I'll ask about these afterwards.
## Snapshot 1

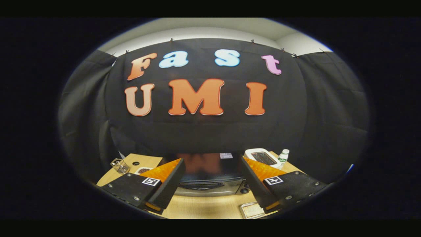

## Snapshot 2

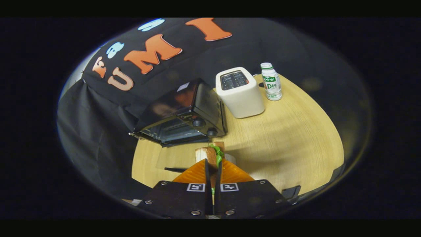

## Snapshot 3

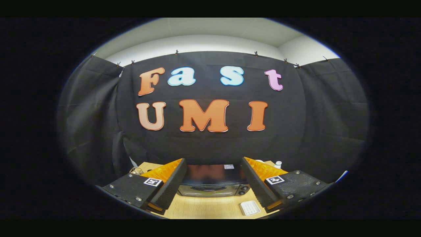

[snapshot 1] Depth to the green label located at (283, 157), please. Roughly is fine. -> Estimated at 44 cm.
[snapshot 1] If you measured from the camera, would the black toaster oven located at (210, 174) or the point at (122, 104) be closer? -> The black toaster oven located at (210, 174) is the nearer one.
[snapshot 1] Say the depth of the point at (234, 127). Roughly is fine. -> Roughly 78 cm.
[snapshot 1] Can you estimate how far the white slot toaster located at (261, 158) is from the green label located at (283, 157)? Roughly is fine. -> approx 12 cm
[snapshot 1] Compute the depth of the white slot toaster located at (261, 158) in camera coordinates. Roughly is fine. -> Depth: 47 cm.
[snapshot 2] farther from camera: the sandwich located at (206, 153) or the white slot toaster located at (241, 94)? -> The white slot toaster is more distant.
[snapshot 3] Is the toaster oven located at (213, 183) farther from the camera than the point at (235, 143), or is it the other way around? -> the point at (235, 143)
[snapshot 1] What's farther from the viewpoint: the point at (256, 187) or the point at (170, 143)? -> The point at (170, 143), I'd say.
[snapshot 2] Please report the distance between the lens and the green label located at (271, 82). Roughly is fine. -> About 31 cm.
